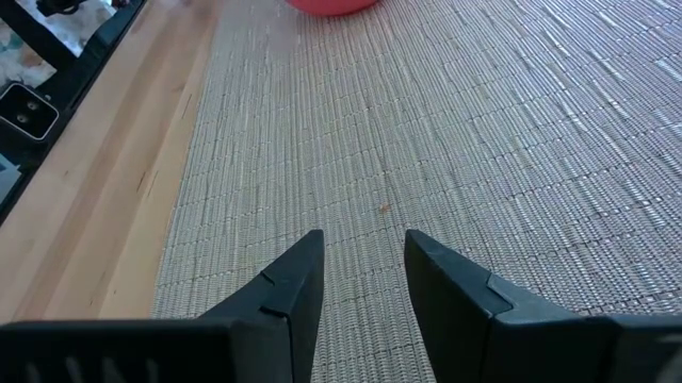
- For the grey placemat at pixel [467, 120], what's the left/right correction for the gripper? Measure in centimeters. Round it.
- For the grey placemat at pixel [467, 120]: 6 cm to the right.
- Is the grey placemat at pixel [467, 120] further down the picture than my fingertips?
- No.
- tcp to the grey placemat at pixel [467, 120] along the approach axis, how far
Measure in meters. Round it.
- 0.09 m.
